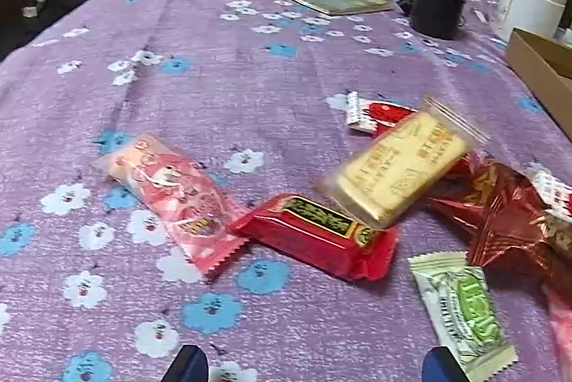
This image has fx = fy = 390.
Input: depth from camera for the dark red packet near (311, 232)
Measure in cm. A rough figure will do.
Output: Around 15 centimetres.
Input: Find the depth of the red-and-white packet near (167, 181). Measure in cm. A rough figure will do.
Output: Around 16 centimetres.
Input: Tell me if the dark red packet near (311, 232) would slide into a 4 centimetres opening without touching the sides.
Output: Yes.
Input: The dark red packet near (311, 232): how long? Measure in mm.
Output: Around 61 millimetres.
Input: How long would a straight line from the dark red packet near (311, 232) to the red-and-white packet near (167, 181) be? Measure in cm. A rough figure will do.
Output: Around 7 centimetres.
